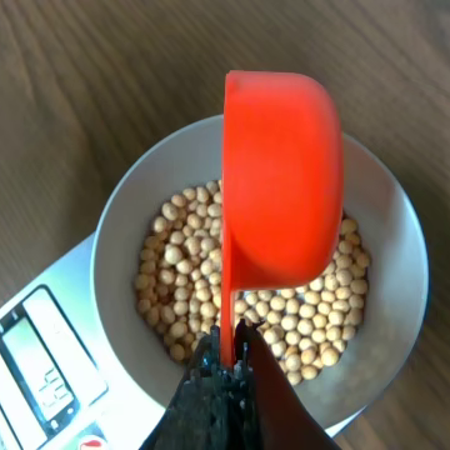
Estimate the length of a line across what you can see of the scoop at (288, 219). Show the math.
Real span: about 2.8 cm
Opposite edges: (222, 219), (338, 220)
Apparent span = sqrt((338 - 222)^2 + (220 - 219)^2) = 116 px
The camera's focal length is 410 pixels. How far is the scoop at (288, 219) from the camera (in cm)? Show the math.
Distance = focal length * real span / apparent span = 410 * 2.8 / 116 = 9.9 cm
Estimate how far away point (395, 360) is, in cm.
13.3
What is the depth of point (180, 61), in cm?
28.0
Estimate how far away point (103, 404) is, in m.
0.197
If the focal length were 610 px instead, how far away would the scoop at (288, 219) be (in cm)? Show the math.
Distance = focal length * real span / apparent span = 610 * 2.8 / 116 = 14.7 cm
